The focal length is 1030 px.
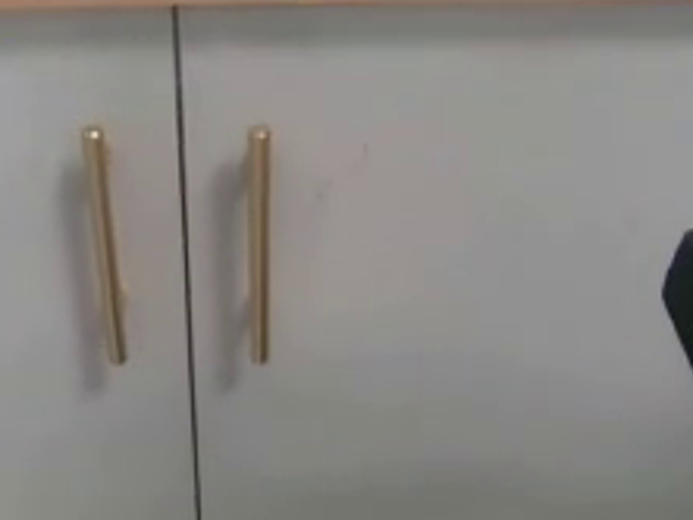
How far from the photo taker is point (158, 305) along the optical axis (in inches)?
21.44

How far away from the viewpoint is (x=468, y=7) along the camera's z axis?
0.463 m

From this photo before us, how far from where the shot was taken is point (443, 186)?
0.520 meters

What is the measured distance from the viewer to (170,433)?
603 mm

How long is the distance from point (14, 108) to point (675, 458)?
448 millimetres

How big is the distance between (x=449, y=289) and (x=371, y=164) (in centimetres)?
9.1

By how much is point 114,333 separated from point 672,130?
0.944 ft

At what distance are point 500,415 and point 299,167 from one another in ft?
0.697

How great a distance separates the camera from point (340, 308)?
22.04 inches

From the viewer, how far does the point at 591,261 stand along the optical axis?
1.830 feet

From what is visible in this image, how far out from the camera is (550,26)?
474 mm

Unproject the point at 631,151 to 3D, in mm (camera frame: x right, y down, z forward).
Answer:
(135, -51, 519)

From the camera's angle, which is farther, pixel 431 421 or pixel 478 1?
pixel 431 421

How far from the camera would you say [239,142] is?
0.493 meters

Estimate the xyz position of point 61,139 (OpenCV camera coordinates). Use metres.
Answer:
(-0.134, -0.057, 0.480)

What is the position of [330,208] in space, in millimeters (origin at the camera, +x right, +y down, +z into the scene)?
(-9, -25, 521)

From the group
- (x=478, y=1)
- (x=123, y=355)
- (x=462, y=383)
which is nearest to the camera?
(x=478, y=1)

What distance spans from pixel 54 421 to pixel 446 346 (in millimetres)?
230

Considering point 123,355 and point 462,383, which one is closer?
point 123,355

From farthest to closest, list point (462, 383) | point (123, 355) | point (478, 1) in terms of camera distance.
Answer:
point (462, 383) → point (123, 355) → point (478, 1)

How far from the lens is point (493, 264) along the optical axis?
553 mm

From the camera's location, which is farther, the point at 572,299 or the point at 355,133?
the point at 572,299

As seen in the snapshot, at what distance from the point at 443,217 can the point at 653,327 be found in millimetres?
145
